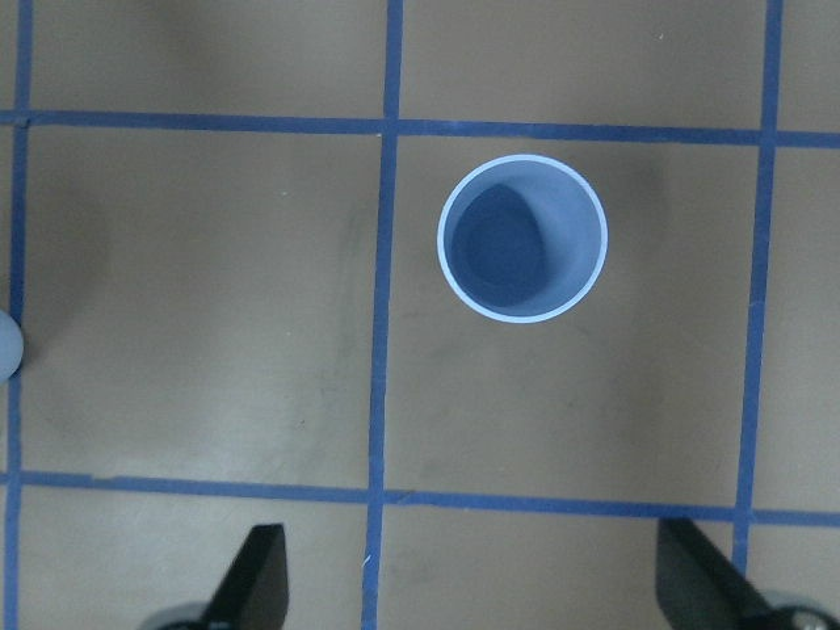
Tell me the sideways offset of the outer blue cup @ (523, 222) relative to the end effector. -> From here, 5.0 centimeters right.
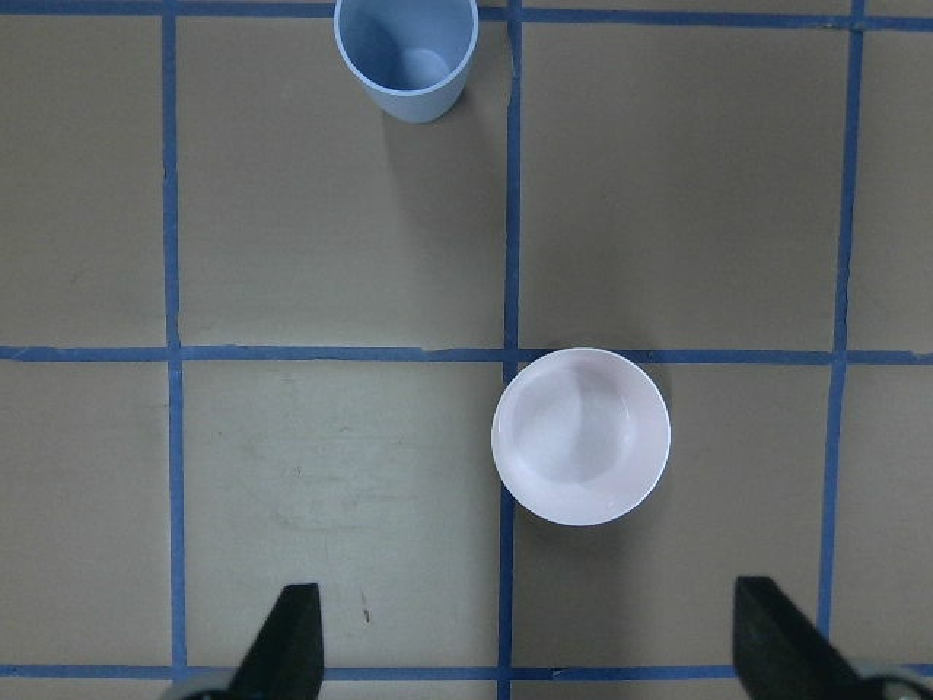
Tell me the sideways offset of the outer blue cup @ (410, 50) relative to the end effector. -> From here, 5.4 centimeters left.
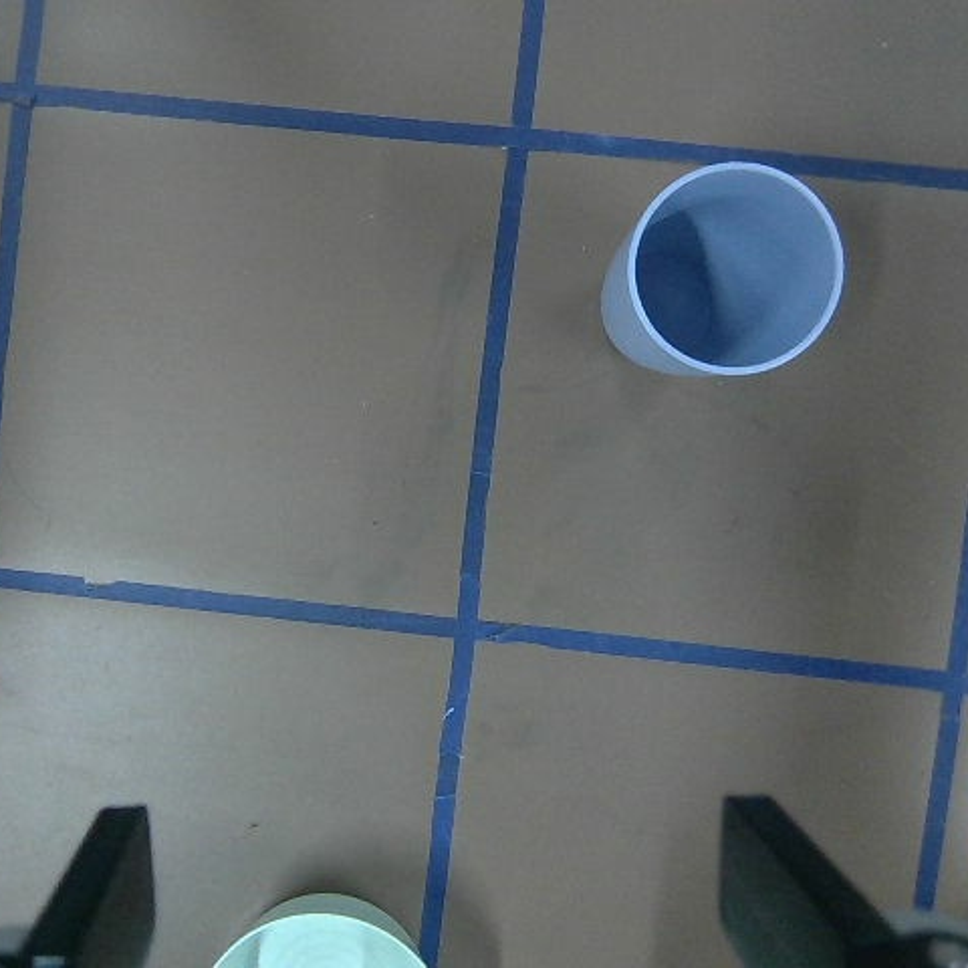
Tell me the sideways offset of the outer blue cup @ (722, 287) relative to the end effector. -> From here, 15.4 centimeters right.
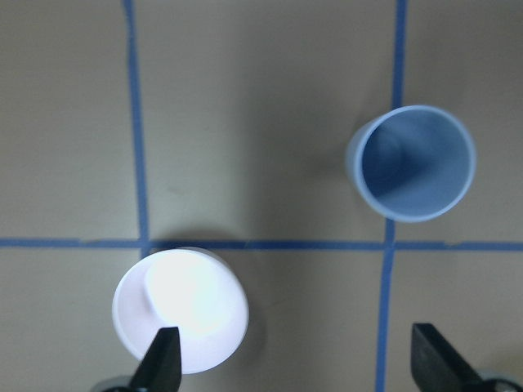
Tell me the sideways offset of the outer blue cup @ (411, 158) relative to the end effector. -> From here, 12.0 centimeters right.
